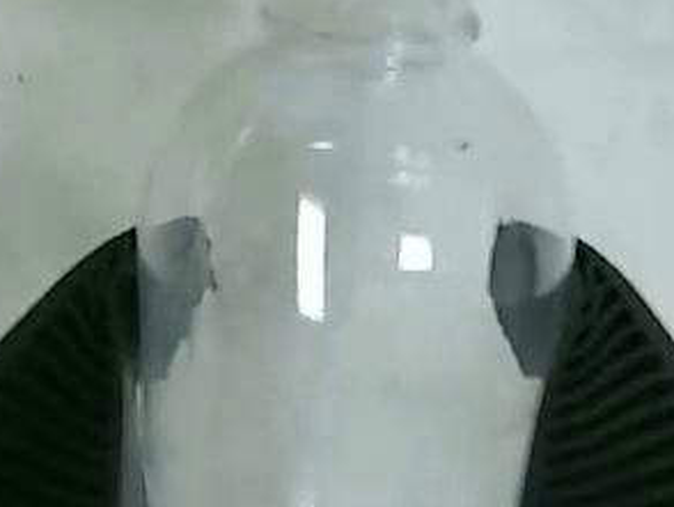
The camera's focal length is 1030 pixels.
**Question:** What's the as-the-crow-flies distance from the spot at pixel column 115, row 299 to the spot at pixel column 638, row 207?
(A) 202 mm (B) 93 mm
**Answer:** (B)

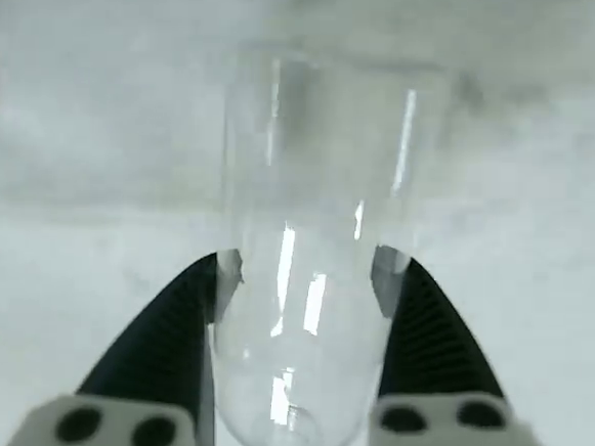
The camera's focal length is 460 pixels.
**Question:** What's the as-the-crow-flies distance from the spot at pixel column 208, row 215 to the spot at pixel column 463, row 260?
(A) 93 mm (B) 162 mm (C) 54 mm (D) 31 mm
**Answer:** (A)

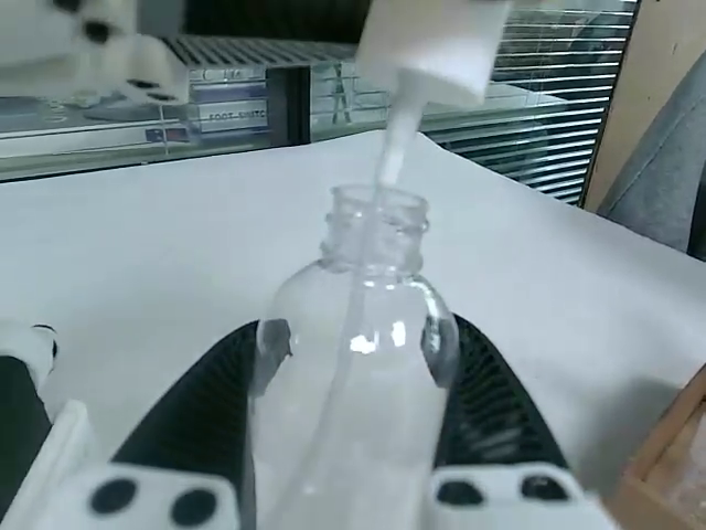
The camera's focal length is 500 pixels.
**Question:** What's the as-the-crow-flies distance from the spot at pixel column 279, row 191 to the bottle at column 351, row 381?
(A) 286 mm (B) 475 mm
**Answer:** (B)

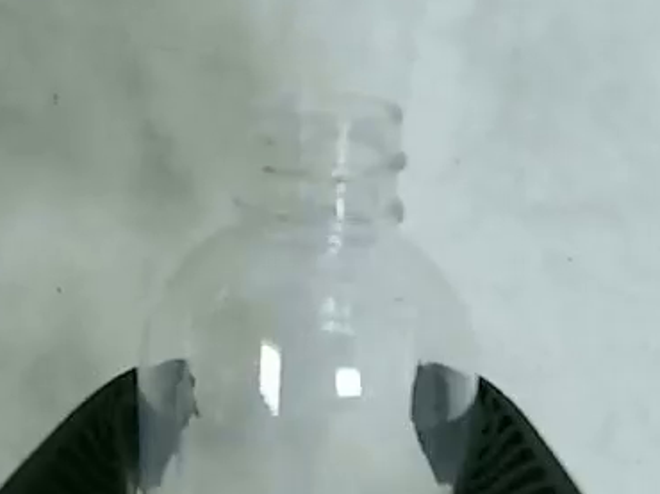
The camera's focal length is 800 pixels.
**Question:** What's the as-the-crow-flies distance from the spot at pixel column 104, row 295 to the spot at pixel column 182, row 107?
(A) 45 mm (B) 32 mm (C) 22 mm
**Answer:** (A)

